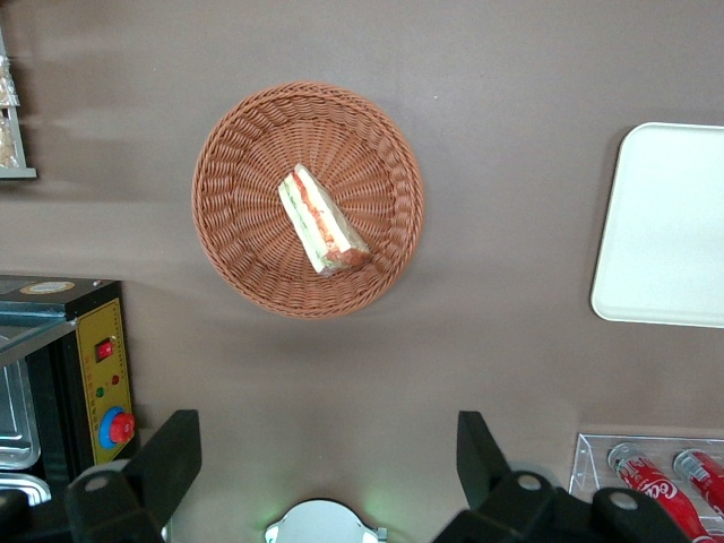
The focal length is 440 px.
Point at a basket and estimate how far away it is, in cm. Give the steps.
Location: (238, 158)
Endpoints: (203, 147), (413, 252)
Apparent size = √((413 - 203)² + (252 - 147)²) = 235 px
Real size ≈ 29.1 cm
Distance from the camera = focal length · real size / apparent size = 440 · 29.1 / 235 = 54.5 cm
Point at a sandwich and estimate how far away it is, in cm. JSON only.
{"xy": [320, 220], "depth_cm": 51.0}
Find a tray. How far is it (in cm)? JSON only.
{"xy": [668, 226], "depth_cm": 58.5}
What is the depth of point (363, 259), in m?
0.578
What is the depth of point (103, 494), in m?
0.101
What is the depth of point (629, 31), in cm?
53.3
